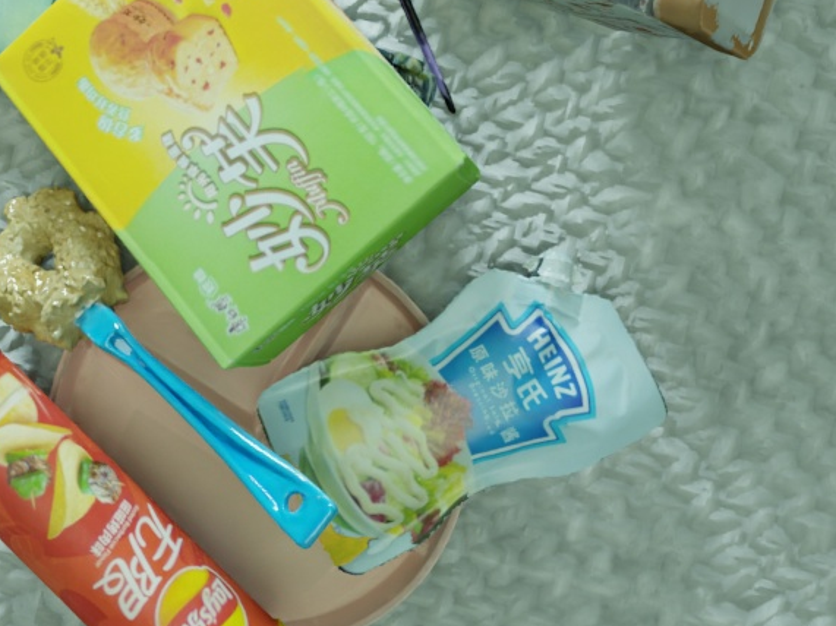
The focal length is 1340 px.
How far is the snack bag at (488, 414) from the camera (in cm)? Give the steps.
Edge pixels: (320, 541), (649, 370)
Real size: about 19.1 cm
Apparent size = sqrt((649 - 320)^2 + (541 - 370)^2) = 371 px
Depth = focal length * real size / apparent size = 1340 * 19.1 / 371 = 69.0 cm
